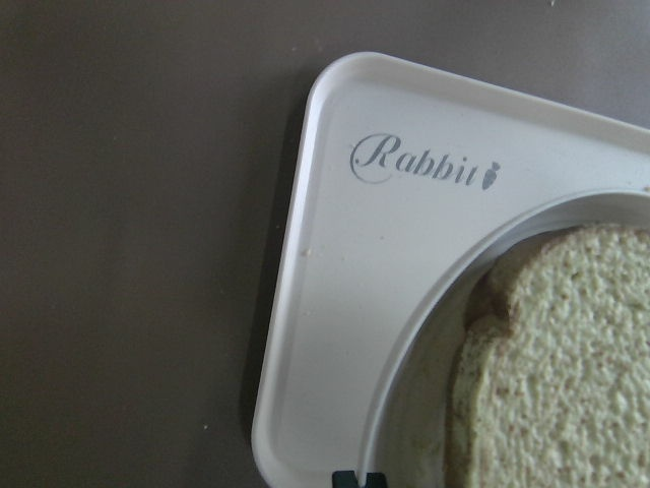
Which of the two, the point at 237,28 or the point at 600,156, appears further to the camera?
the point at 600,156

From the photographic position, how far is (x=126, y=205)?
222 mm

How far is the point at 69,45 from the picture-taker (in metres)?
0.217

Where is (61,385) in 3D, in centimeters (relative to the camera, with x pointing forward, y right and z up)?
(21.3, -12.0, -6.3)

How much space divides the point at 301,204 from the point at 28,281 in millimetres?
129

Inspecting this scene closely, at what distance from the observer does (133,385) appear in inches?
8.69

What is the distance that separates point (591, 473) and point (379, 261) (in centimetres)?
13.1

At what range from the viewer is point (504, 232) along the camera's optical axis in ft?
0.563

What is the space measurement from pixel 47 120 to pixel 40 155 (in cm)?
1.6

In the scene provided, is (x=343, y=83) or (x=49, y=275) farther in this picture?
(x=343, y=83)

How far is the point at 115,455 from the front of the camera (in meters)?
0.218

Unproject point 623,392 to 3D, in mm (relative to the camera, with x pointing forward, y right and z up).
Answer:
(156, 98, -48)

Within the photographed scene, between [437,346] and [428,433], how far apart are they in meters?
0.029

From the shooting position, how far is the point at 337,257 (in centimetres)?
24.4

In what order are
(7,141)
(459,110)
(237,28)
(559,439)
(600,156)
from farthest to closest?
(600,156)
(459,110)
(237,28)
(7,141)
(559,439)

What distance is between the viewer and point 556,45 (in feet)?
0.925

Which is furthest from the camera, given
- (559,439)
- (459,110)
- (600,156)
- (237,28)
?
(600,156)

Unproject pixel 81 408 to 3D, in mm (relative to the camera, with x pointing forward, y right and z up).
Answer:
(215, -111, -74)

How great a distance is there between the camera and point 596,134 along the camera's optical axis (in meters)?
0.283

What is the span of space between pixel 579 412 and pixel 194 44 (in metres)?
0.225

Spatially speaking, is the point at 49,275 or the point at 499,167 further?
the point at 499,167

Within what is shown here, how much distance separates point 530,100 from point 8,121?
0.874 ft

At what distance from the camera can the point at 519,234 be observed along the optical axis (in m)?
0.170
